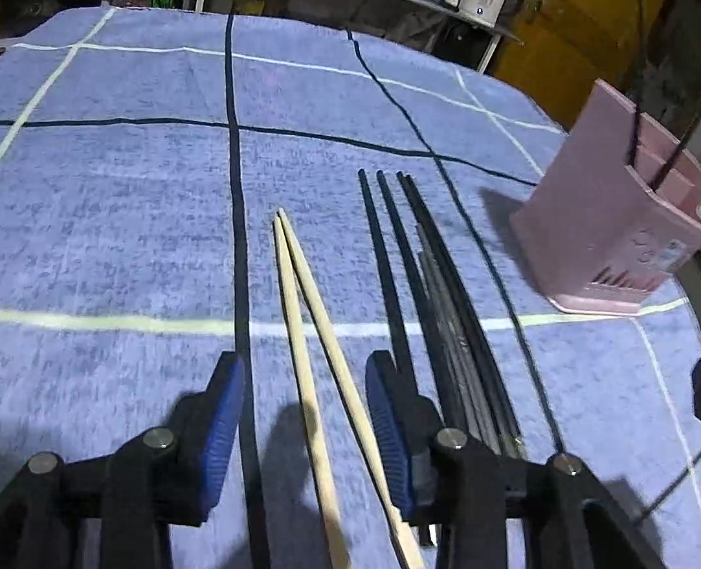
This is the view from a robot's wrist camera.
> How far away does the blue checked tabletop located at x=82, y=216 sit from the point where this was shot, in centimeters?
Around 17.1 centimeters
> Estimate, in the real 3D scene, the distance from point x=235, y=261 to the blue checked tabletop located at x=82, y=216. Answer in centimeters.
Around 8.7 centimeters
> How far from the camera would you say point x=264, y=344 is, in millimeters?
Around 171 millimeters
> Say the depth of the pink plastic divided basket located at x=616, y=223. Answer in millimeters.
Around 210 millimeters
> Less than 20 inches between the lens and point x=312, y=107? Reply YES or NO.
YES
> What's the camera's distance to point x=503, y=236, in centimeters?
Around 28.6 centimeters
